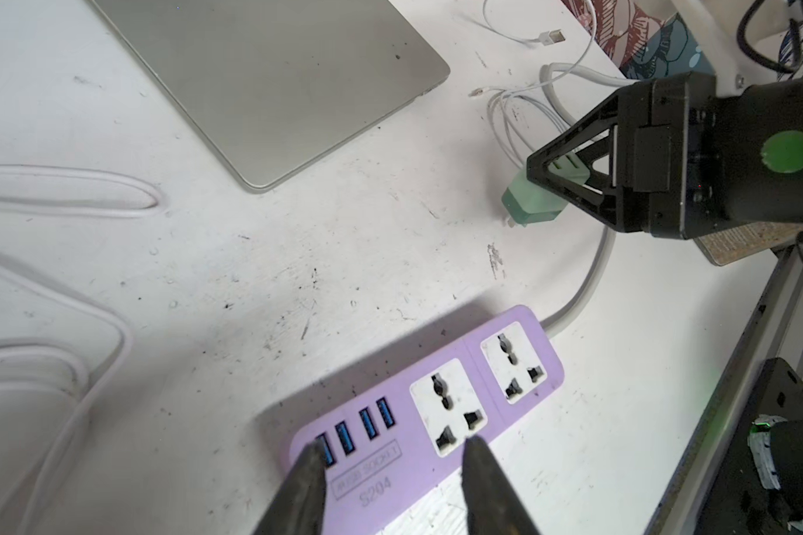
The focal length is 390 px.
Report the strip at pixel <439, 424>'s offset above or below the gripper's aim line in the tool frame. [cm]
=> You'd move 7.6 cm down.
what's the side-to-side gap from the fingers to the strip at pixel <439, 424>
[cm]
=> From here, 2.4 cm to the right.
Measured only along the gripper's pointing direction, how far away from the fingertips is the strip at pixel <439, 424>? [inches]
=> 2.7 in.
